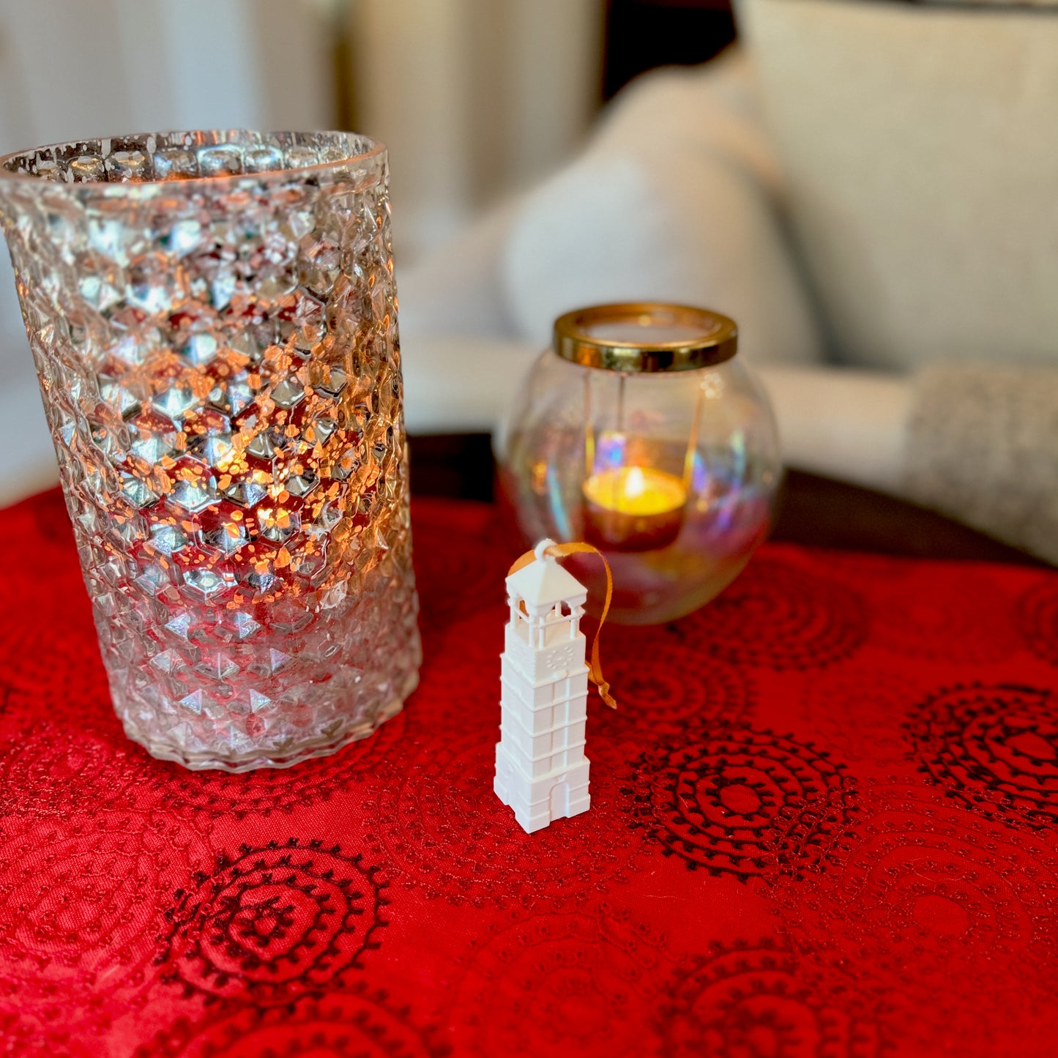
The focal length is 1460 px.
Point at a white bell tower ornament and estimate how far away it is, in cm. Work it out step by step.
Position in the image: (544, 696)
Edge pixels: (537, 829), (546, 539)
Size in the image = √((546 − 537)² + (829 − 539)²) = 290 px
Actual size ≈ 8.6 cm
Depth = focal length × actual size ÷ size in the image = 1460 × 8.6 ÷ 290 = 43.3 cm
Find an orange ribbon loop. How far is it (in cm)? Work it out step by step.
Position in the image: (562, 553)
Edge pixels: (560, 545), (615, 708)
Size in the image = √((615 − 560)² + (708 − 545)²) = 172 px
Actual size ≈ 5.2 cm
Depth = focal length × actual size ÷ size in the image = 1460 × 5.2 ÷ 172 = 44.1 cm
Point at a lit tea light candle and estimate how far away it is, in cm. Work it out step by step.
Position in the image: (632, 508)
Edge pixels: (584, 511), (686, 504)
Size in the image = √((686 − 584)² + (511 − 504)²) = 102 px
Actual size ≈ 3.7 cm
Depth = focal length × actual size ÷ size in the image = 1460 × 3.7 ÷ 102 = 53.0 cm
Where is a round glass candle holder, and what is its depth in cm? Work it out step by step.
Position in the image: (646, 452)
Edge pixels: (604, 306), (690, 611)
Size in the image = √((690 − 604)² + (611 − 306)²) = 317 px
Actual size ≈ 11.8 cm
Depth = focal length × actual size ÷ size in the image = 1460 × 11.8 ÷ 317 = 54.3 cm
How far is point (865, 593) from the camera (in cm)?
56.1
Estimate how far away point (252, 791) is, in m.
0.455
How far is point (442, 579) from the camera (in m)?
0.566
